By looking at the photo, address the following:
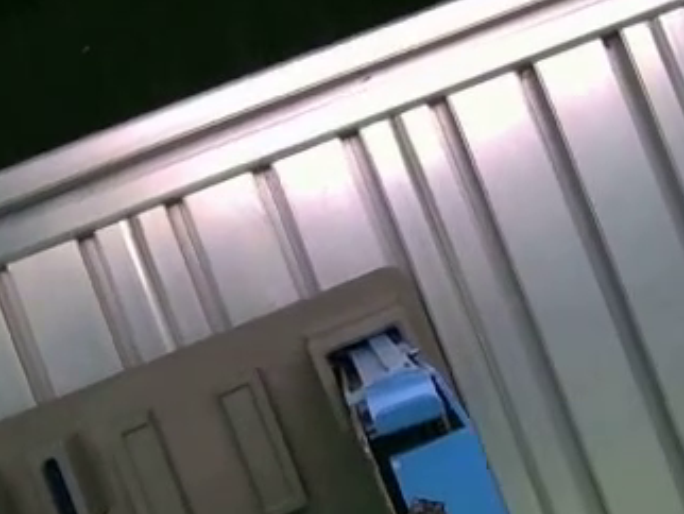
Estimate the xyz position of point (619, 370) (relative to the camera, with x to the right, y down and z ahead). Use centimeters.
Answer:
(11.6, 4.7, 35.7)

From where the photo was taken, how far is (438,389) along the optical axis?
213 millimetres

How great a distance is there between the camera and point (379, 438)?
7.88 inches

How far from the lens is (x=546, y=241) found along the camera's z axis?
1.168 feet

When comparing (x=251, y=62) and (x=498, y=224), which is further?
(x=251, y=62)

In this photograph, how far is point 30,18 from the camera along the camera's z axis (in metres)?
1.123

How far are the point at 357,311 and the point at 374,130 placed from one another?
0.249 feet

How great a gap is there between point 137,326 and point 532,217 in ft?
0.562

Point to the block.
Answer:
(166, 451)

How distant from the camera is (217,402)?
0.342 m

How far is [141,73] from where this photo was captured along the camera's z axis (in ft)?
3.692

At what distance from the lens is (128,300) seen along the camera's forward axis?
0.350 metres

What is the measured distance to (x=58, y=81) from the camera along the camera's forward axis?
3.685ft

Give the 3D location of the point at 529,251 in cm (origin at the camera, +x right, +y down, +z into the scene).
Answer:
(7.9, -0.3, 35.6)

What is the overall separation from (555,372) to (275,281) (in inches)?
4.84

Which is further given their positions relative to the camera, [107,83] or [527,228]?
[107,83]

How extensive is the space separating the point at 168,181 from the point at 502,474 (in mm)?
185
